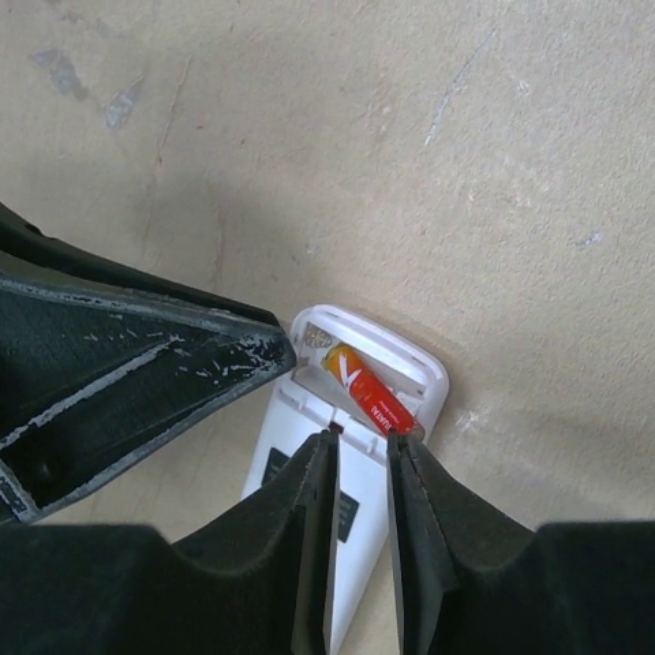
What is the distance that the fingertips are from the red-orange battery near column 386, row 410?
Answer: 24 millimeters
